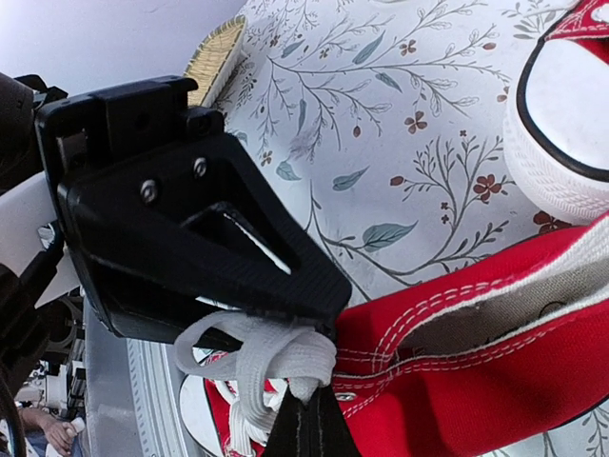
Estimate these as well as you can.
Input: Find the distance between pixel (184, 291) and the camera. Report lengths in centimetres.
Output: 8.0 centimetres, roughly.
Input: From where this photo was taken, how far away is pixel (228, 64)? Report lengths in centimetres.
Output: I'd estimate 32.2 centimetres.
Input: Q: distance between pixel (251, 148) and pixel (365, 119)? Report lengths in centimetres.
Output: 12.4 centimetres or so.
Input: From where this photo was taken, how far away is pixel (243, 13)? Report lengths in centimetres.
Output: 44.7 centimetres from the camera.
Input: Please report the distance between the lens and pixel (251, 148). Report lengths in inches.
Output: Roughly 11.2 inches.
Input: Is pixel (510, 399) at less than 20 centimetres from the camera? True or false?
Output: True
